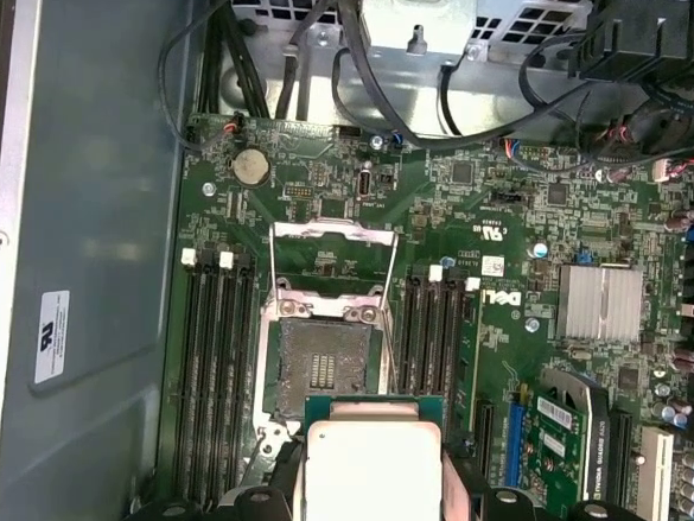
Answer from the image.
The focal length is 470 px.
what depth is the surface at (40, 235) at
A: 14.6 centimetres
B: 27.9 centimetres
A
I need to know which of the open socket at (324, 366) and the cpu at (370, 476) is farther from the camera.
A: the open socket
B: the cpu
A
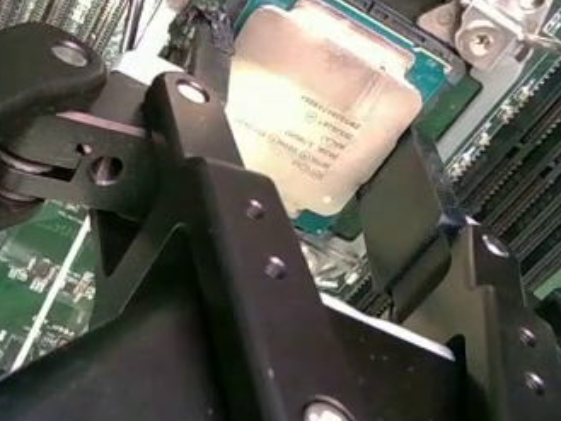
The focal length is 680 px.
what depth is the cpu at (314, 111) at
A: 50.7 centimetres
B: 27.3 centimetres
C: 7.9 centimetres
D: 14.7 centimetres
D
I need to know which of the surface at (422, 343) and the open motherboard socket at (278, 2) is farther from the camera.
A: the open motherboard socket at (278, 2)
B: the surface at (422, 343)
A
